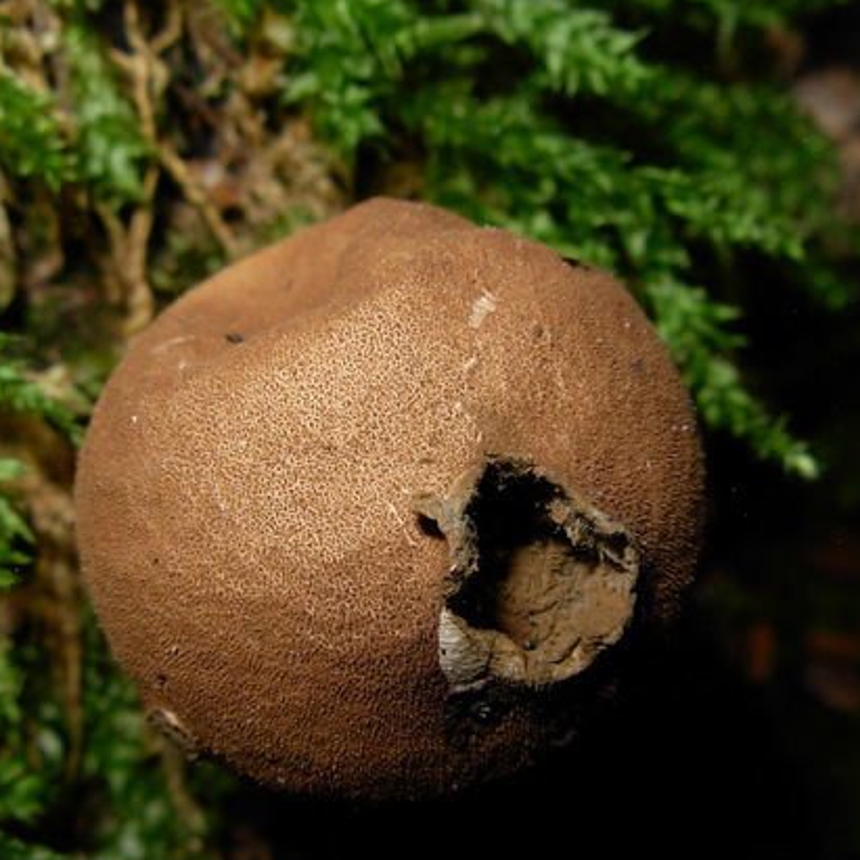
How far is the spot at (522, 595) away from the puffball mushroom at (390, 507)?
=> 0.3 inches.
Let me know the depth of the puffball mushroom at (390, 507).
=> 1.9 inches.
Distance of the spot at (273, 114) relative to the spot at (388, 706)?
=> 1.6 inches.
